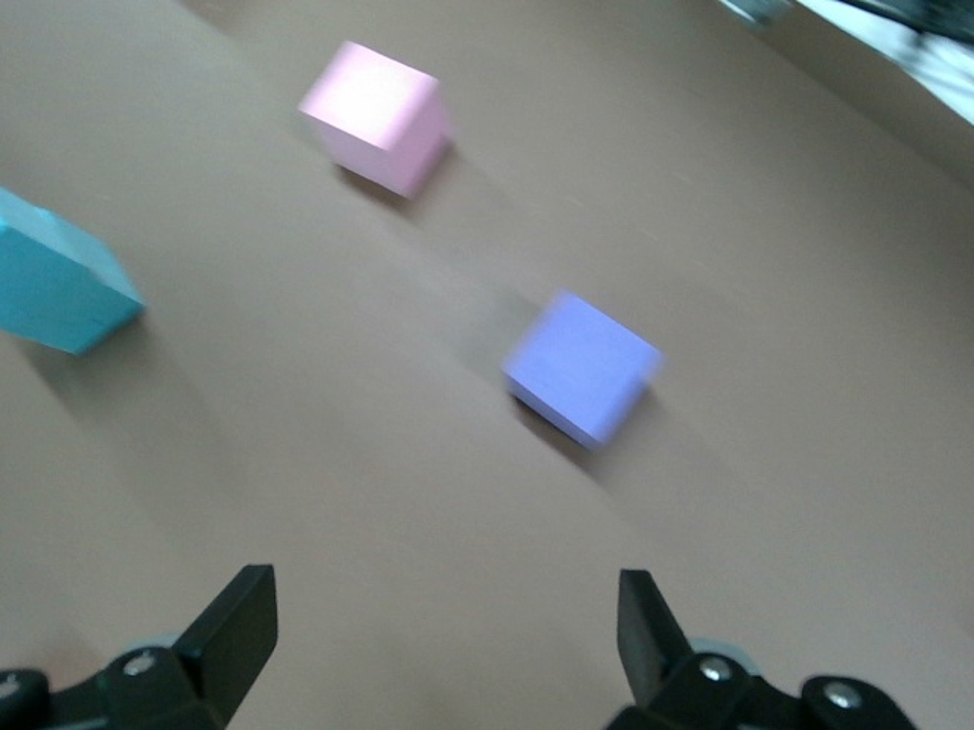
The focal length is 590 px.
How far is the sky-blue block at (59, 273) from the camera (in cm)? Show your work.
Real size: about 8.1 cm
Opposite edges: (27, 337), (81, 230)
Size in the image = sqrt((81 - 27)^2 + (337 - 230)^2) = 120 px
Depth = focal length * real size / size in the image = 590 * 8.1 / 120 = 39.8 cm
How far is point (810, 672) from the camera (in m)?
0.333
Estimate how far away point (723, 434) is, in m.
0.367
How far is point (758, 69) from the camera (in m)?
0.424
